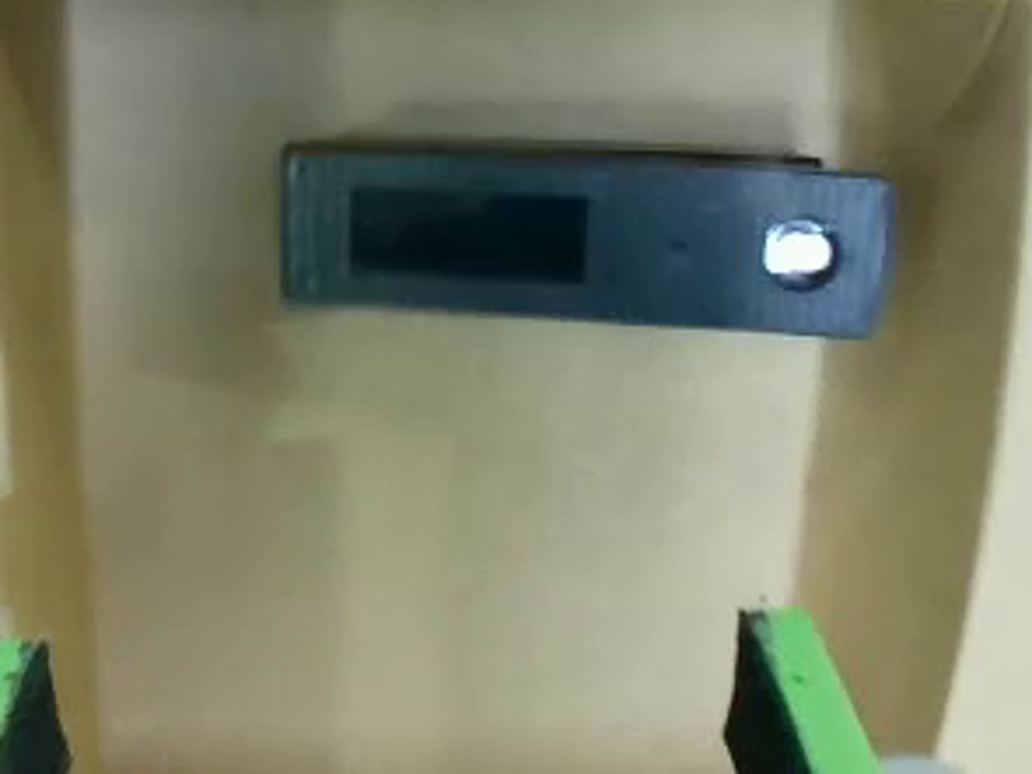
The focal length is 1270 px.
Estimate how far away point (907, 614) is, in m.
0.247
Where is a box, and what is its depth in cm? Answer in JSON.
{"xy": [29, 481], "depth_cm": 24.2}
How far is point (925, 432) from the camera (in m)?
0.244
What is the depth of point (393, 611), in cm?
30.7
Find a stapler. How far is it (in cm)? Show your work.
Location: (582, 239)
Opposite edges: (285, 215), (889, 252)
Size in the image = sqrt((889 - 285)**2 + (252 - 215)**2) = 605 px
True size ~ 12.9 cm
Depth = focal length * true size / size in the image = 1270 * 12.9 / 605 = 27.1 cm
